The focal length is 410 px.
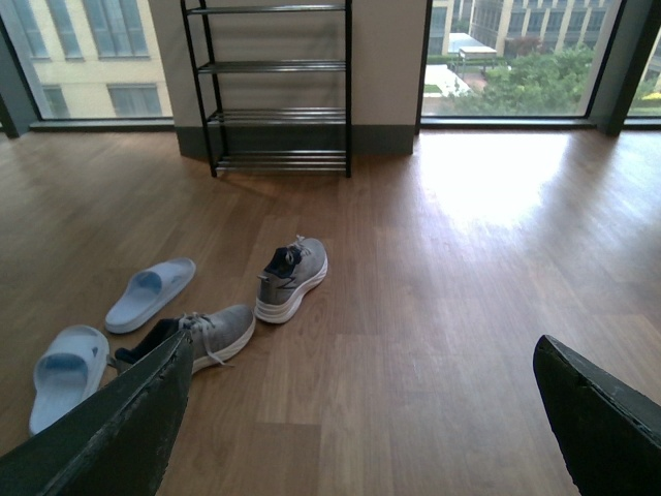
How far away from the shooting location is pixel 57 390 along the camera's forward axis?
0.672m

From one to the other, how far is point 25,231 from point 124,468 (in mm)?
1364

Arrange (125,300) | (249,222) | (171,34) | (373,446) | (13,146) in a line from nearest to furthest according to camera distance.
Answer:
(373,446) → (125,300) → (249,222) → (171,34) → (13,146)

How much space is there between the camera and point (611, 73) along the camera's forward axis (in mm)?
1757

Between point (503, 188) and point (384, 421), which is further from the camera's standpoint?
point (503, 188)

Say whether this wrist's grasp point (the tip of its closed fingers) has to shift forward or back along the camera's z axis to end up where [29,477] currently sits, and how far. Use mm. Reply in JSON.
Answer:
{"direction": "back", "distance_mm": 43}

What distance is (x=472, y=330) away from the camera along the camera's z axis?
81.0cm

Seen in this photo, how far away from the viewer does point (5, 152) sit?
171.8 cm

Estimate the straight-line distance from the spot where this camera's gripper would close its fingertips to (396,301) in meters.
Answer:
0.800

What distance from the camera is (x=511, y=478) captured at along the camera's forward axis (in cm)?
57.1

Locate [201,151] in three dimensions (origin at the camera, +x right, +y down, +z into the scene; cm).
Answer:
(-52.7, -41.6, 168.0)

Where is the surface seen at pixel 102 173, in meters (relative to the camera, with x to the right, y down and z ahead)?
(-0.846, -0.297, 1.516)

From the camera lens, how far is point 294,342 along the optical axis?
2.568 ft

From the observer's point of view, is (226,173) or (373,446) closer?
(373,446)

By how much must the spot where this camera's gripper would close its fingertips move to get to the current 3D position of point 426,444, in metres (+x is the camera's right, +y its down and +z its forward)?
(0.136, 0.266, 0.516)

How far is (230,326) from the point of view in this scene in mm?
738

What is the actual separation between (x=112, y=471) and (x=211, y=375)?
0.697m

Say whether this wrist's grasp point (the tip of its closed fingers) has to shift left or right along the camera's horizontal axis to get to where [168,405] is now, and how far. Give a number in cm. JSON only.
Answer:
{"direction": "left", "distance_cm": 4.2}

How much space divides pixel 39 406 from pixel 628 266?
1.250 metres

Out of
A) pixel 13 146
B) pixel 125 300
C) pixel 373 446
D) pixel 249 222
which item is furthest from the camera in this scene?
pixel 13 146

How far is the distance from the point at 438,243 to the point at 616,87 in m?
1.341

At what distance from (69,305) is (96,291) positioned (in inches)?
2.34

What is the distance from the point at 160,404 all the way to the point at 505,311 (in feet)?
2.862

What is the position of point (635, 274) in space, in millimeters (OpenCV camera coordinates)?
(717, 50, 958)

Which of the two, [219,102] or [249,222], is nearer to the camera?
[249,222]

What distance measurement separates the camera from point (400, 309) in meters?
0.862

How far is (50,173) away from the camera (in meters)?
1.521
